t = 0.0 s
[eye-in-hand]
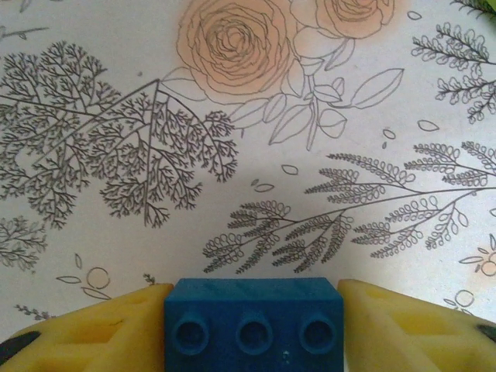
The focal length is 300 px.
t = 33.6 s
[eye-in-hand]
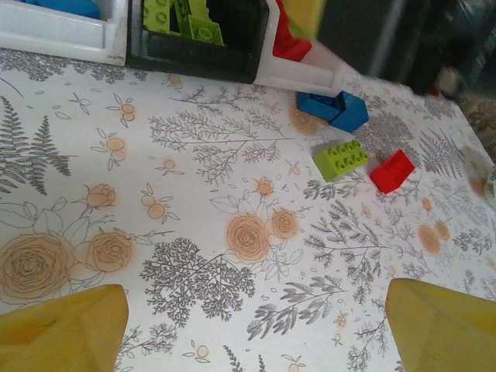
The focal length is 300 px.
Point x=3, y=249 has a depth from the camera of 17.1 cm.
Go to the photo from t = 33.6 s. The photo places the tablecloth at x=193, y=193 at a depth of 24.6 cm.
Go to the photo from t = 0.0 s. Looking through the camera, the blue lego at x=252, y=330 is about 8.0 cm away.
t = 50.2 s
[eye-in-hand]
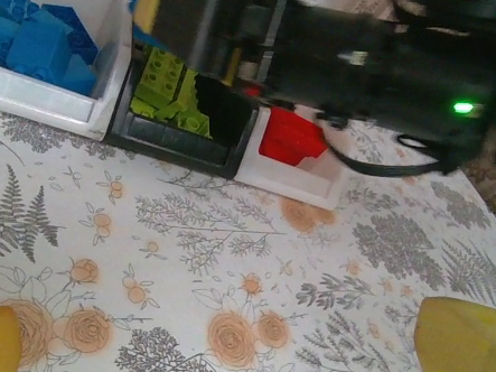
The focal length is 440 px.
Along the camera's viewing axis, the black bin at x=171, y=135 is 36.1 cm out.
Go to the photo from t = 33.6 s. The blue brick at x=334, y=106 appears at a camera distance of 36.2 cm.
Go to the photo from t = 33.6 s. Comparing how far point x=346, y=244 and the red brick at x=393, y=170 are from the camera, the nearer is point x=346, y=244.
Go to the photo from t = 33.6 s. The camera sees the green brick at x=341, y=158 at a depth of 32.8 cm.
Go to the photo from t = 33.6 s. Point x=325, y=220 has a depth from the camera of 30.5 cm.
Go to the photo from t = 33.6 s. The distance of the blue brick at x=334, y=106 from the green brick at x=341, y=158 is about 7.3 cm.
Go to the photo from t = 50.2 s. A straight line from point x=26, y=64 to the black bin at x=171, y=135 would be 12.4 cm long.
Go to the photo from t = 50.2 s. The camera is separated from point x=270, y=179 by 40.3 cm.
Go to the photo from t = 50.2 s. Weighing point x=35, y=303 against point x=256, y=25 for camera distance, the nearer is point x=256, y=25.
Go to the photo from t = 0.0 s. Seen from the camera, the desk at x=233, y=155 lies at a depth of 9.8 cm.
